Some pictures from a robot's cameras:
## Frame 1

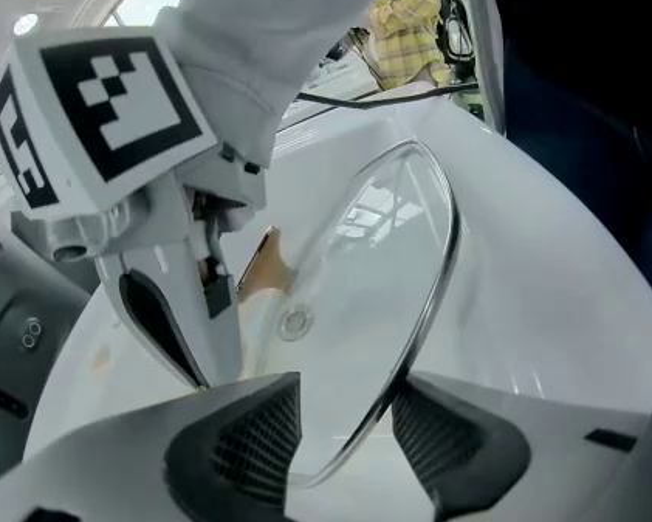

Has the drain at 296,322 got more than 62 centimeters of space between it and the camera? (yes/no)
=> No
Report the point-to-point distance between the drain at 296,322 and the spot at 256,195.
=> Approx. 22.1 centimeters
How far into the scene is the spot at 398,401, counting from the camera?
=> Approx. 7.0 centimeters
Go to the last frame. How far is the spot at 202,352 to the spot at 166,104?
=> Approx. 13.6 centimeters
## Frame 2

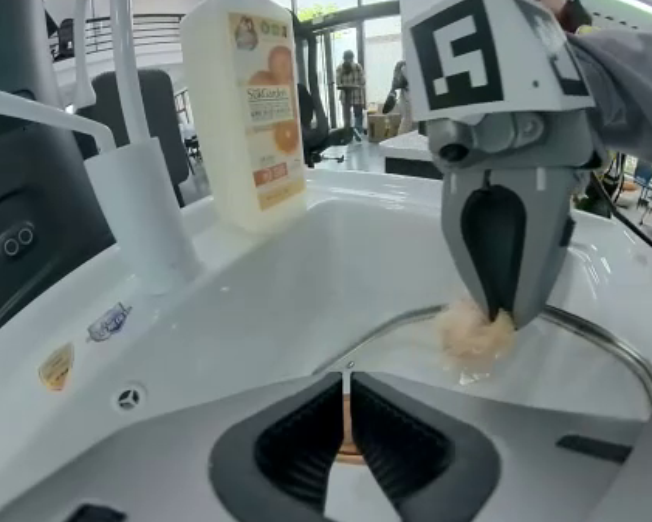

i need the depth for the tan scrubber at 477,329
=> Approx. 13.7 centimeters
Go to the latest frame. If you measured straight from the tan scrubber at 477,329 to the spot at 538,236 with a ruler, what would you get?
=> Approx. 7.3 centimeters
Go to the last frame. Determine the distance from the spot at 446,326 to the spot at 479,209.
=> Approx. 8.8 centimeters
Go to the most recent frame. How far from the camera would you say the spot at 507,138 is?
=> Approx. 9.4 centimeters
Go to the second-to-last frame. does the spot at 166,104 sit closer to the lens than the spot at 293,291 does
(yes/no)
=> Yes
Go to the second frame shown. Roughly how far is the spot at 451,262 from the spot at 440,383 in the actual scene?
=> Approx. 13.4 centimeters
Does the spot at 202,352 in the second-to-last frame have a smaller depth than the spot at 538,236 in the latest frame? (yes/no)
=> No
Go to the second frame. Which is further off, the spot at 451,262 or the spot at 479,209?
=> The spot at 451,262
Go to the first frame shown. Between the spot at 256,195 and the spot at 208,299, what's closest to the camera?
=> The spot at 208,299
